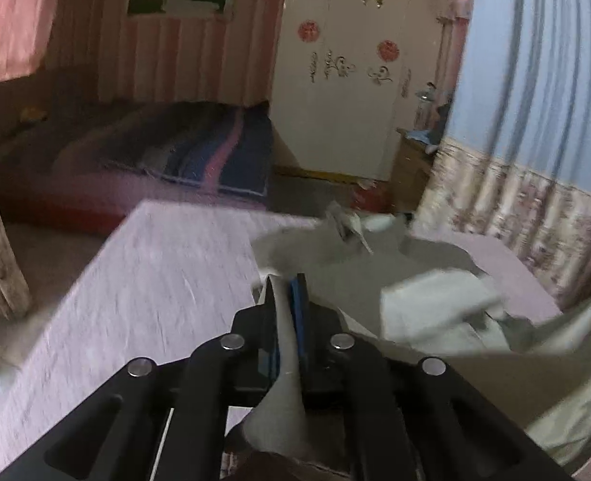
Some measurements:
What distance is point (505, 274) from the camera at? Use m.

The depth is 0.60 meters.

Estimate the camera's range to point (305, 327). Use m.

Somewhere near 0.09 meters.

Where in the image can you see a striped bed? Don't guess: give 'not visible' if it isn't shown.

(205, 153)

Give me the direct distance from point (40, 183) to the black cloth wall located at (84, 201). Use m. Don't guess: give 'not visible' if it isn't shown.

not visible

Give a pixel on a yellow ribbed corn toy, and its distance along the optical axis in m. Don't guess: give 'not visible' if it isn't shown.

not visible

